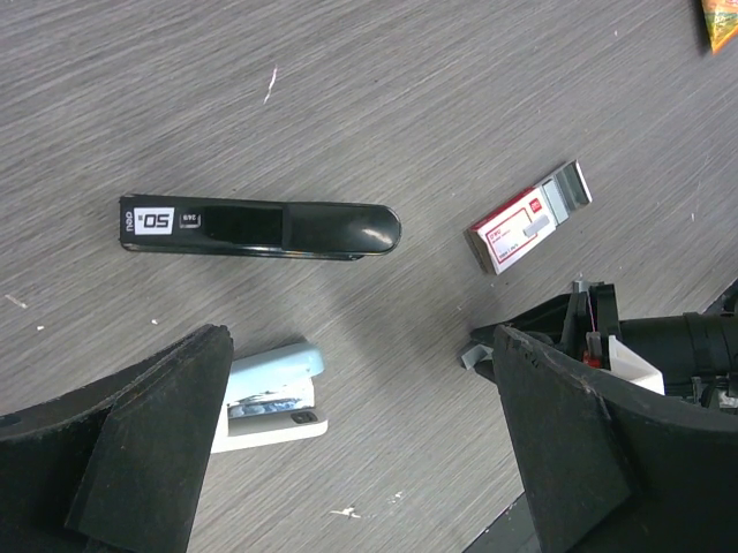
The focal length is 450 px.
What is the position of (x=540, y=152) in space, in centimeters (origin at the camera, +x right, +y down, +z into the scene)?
(13.8, -10.2, 36.5)

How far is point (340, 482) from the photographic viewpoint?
315 millimetres

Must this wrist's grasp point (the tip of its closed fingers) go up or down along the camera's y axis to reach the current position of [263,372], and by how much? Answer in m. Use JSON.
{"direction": "down", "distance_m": 0.036}

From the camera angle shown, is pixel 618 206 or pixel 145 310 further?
pixel 618 206

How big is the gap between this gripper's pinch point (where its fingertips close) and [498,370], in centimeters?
4.6

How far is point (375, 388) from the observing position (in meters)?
0.321

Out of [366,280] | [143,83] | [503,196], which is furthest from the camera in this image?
[503,196]

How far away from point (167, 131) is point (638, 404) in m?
0.265

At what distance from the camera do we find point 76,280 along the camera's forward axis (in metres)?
0.245

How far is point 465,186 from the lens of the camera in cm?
33.9

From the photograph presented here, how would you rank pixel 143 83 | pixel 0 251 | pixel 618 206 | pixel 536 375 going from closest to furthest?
1. pixel 536 375
2. pixel 0 251
3. pixel 143 83
4. pixel 618 206

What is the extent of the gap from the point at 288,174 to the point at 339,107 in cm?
5.7

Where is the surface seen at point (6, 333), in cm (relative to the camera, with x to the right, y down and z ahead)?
(-19.1, 2.9, 23.5)

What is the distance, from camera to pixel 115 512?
0.081m

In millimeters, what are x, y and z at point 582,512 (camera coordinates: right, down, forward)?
(42, 46, 89)

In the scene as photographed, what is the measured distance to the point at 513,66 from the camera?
0.350 metres

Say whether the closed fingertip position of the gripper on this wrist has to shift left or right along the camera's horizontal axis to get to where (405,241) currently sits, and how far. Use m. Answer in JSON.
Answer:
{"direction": "right", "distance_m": 0.028}

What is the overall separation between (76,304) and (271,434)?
13.0 cm

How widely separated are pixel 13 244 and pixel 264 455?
187mm

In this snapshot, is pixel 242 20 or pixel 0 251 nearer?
pixel 0 251

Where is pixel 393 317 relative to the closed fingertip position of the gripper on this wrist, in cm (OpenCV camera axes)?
(2.0, 0.9, 17.3)

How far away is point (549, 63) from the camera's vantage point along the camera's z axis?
363 mm

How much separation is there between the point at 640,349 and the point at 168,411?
0.233 meters

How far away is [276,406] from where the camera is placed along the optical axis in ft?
0.892

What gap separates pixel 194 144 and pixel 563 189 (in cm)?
27.9

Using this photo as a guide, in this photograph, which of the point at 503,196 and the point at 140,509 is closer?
the point at 140,509

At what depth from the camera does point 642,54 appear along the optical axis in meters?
0.404
